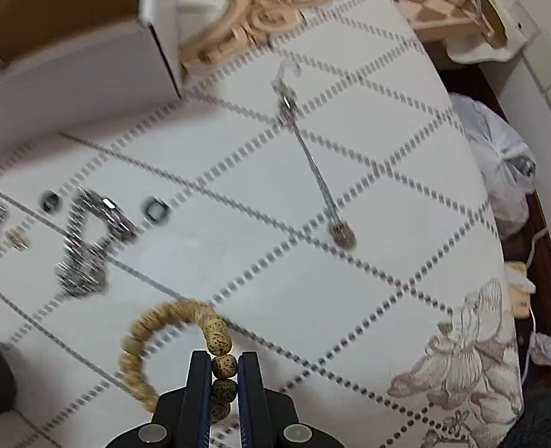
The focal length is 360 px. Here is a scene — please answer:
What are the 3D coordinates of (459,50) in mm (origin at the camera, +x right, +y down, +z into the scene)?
(351, -330, 560)

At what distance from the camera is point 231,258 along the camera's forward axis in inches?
7.32

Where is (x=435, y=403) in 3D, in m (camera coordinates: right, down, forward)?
(0.088, 0.089, 0.160)

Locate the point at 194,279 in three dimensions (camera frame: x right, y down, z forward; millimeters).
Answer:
(-42, 29, 182)

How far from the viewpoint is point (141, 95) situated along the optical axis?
20.3 centimetres

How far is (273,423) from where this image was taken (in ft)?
0.254

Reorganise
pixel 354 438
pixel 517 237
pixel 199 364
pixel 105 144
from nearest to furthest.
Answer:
1. pixel 199 364
2. pixel 354 438
3. pixel 105 144
4. pixel 517 237

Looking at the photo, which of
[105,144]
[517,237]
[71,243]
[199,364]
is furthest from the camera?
[517,237]

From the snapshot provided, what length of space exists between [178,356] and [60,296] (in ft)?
0.262

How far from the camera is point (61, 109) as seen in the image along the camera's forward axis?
0.630 ft

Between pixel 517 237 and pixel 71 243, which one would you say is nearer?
pixel 71 243

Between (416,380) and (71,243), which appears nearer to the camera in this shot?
(416,380)

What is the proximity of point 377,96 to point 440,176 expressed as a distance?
0.212 ft

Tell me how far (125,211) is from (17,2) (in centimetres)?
21.1

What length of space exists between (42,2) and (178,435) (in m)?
0.314

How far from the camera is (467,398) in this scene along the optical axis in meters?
0.161

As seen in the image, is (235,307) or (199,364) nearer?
(199,364)

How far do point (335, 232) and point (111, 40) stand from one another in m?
0.153

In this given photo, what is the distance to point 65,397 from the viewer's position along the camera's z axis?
16.0cm

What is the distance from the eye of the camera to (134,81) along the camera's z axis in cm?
19.0

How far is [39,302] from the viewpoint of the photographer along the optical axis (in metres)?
0.177

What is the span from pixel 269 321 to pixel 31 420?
6.11 inches

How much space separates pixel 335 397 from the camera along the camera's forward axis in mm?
163
